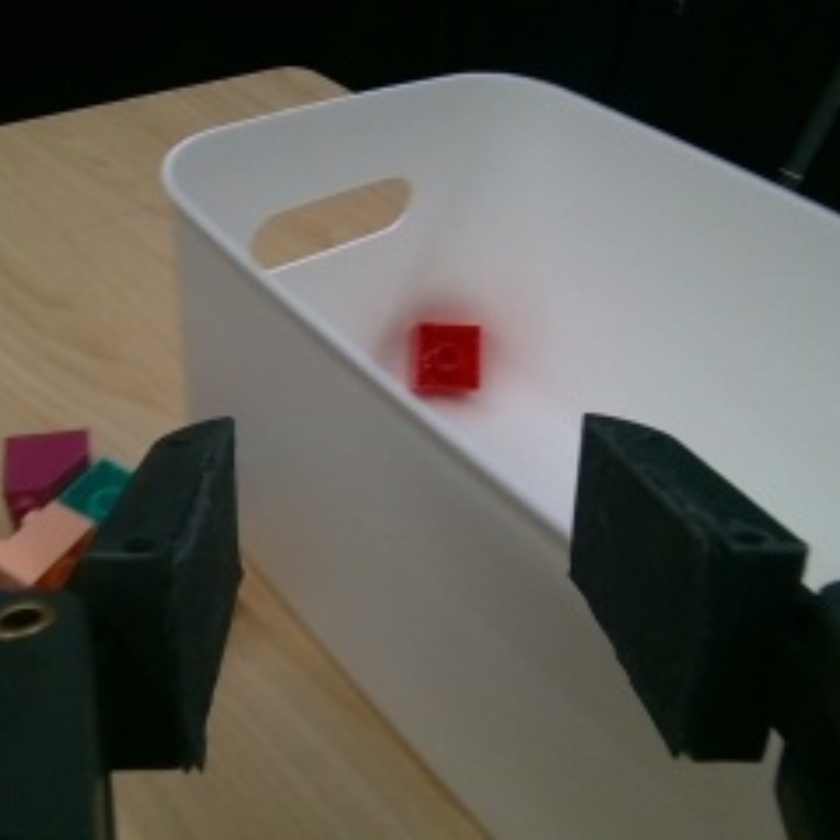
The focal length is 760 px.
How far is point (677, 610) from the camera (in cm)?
7.4
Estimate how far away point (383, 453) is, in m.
0.178
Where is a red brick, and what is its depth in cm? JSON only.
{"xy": [449, 355], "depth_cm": 37.1}
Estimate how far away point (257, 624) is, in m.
0.286
